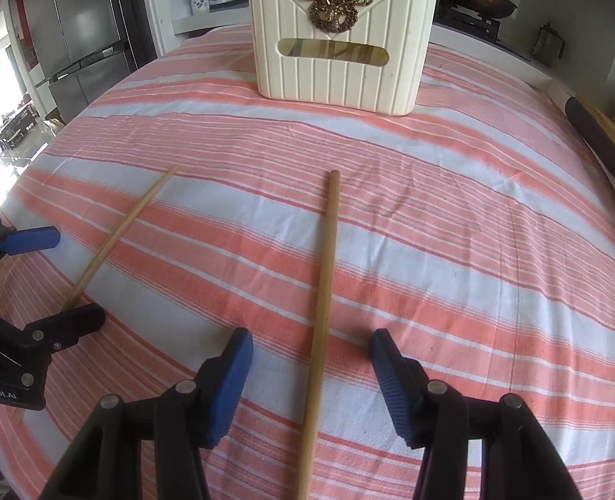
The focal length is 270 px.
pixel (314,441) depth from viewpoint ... 0.094 m
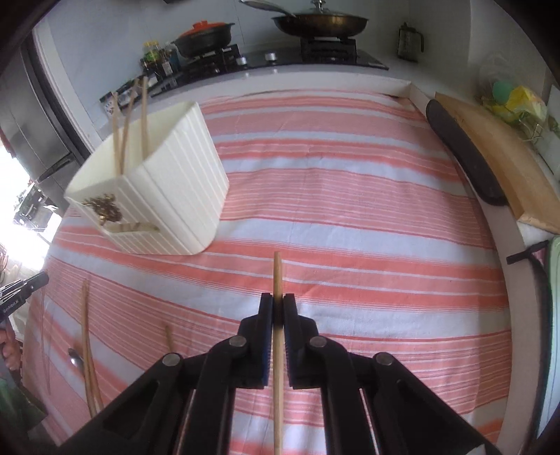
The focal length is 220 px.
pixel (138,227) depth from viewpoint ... 0.183 m
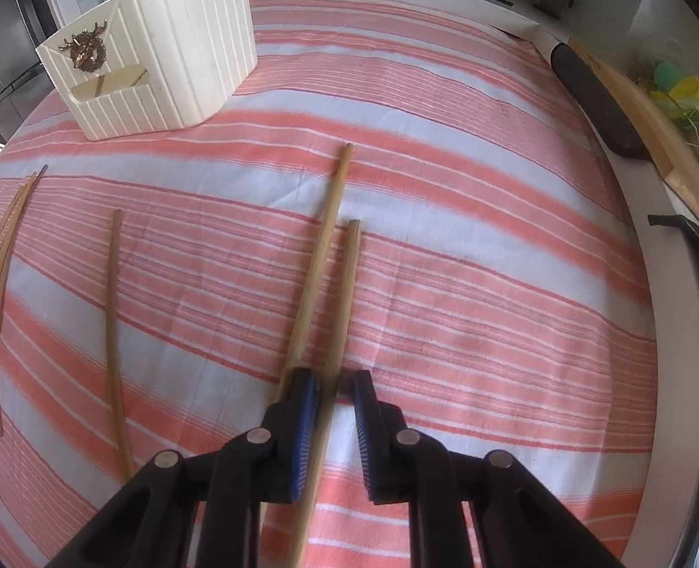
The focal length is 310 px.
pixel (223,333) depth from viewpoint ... 0.128 m
